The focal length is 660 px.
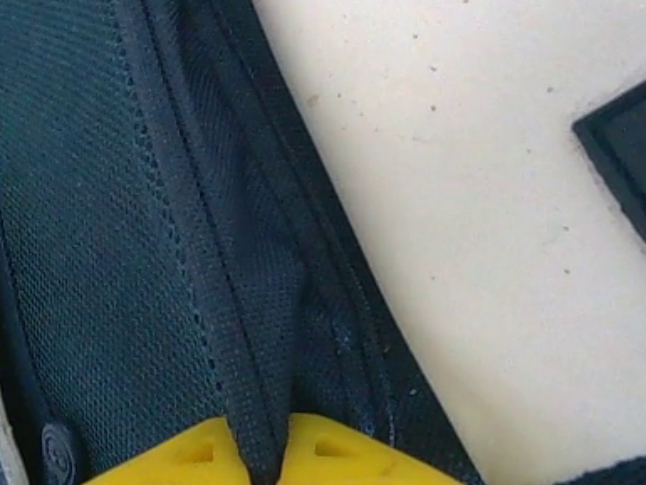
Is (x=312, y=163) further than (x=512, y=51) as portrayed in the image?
Yes

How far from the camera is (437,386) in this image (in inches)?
4.48

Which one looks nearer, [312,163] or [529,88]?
[529,88]

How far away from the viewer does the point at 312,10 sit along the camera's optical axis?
11.7cm

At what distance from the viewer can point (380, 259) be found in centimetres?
11.7

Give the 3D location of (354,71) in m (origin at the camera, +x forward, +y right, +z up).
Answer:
(0.114, 0.005, 0.030)

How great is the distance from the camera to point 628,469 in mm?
99

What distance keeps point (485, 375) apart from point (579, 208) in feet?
0.098

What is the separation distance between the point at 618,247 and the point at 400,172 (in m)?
0.035

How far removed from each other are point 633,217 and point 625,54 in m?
0.023

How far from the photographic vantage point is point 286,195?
0.389 ft

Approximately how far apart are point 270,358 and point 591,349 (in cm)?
4.6

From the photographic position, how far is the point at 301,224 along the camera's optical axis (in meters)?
0.118

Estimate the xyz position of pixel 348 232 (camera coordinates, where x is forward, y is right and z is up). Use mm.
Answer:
(120, 4, 2)

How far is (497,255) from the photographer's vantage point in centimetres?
10.6

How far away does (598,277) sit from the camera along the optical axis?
0.322 feet

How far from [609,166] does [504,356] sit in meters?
0.033

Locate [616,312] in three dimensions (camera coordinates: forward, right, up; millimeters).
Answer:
(97, 41, -10)

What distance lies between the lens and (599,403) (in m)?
0.100

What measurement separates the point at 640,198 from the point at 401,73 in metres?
0.041

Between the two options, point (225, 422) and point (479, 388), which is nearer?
point (225, 422)
